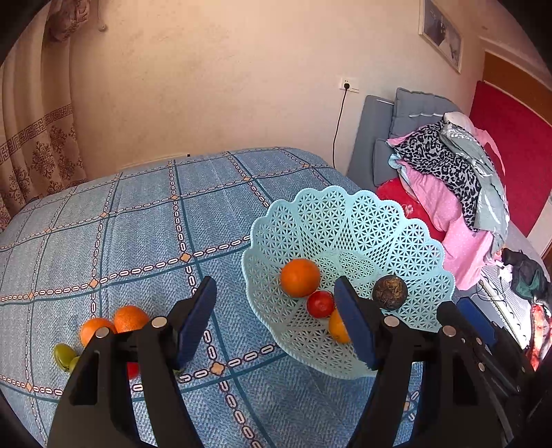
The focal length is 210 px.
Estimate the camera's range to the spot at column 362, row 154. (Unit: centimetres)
about 138.6 centimetres

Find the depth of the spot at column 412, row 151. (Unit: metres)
about 1.115 metres

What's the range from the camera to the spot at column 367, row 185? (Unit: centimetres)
about 143.6 centimetres

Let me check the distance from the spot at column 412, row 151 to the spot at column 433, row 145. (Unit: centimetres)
about 18.6 centimetres

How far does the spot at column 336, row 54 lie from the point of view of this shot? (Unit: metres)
about 0.920 metres

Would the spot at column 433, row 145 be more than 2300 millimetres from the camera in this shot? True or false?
false

